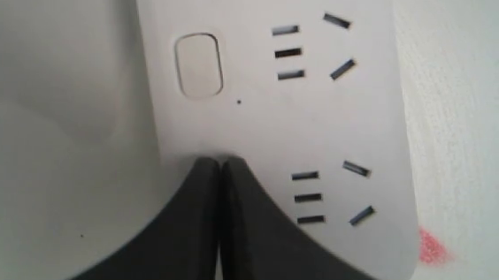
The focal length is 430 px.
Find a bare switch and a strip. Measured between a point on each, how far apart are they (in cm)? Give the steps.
Bare switch: at (199, 65), depth ≈ 12.1 cm
Strip: at (287, 110), depth ≈ 12.2 cm
Difference in the image plane ≈ 2.8 cm
Depth difference = 12.2 − 12.1 = 0.1 cm
Distance = √(difference in the image plane² + depth difference²) = √(2.8² + 0.1²) = 2.8 cm
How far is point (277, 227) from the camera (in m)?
0.081
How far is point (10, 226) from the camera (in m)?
0.145
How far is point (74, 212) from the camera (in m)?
0.143
